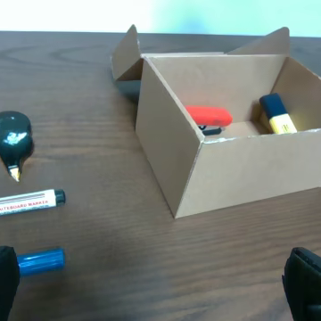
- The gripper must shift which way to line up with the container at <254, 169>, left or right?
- Right, judging by the image.
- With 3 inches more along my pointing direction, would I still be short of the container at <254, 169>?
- yes
